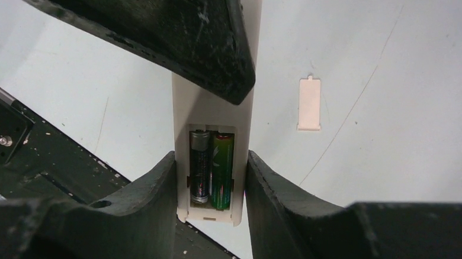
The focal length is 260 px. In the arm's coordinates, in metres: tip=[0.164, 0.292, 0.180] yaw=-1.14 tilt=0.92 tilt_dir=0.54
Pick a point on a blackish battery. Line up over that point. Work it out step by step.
Blackish battery: pixel (199, 135)
Going straight down, the gripper lands at: (212, 156)
Error right in the picture: about -0.001 m
Error up in the picture: about 0.013 m
Picture right, in the arm's axes = (cos(yaw), sin(yaw)) = (cos(-1.14), sin(-1.14)) = (0.418, -0.909)
Picture up, in the arm's axes = (-sin(yaw), cos(yaw)) = (0.909, 0.418)
Move = error right * picture right + error up * picture up = -0.001 * (0.418, -0.909) + 0.013 * (0.909, 0.418) = (0.011, 0.006) m
New position = tip + move = (0.164, 0.292) + (0.011, 0.006) = (0.175, 0.298) m
Length of the move = sqrt(0.011^2 + 0.006^2) = 0.013 m
Lined up before the move (within 0.02 m)? 0.013 < 0.02, so yes
